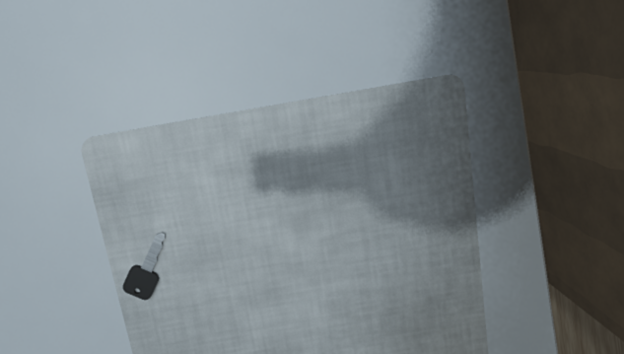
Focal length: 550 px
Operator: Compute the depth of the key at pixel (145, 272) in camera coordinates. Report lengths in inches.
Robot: Maybe 14.5 in.
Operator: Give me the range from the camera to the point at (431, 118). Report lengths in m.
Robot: Around 0.368 m.
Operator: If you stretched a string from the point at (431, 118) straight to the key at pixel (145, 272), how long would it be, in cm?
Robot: It comes to 21.6 cm.
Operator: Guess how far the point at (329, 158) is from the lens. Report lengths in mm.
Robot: Approximately 367 mm.
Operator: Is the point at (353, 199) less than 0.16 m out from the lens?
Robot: No
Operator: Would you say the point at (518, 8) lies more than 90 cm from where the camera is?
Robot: Yes
